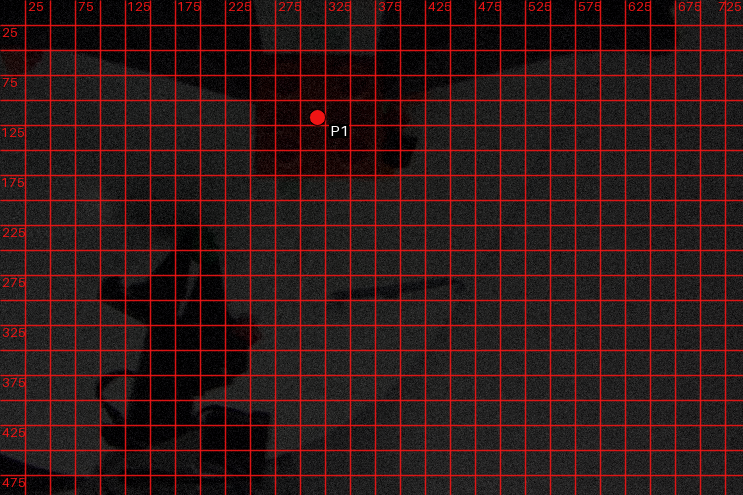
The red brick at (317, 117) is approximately 0.031m in width.
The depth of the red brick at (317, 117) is 0.100m.
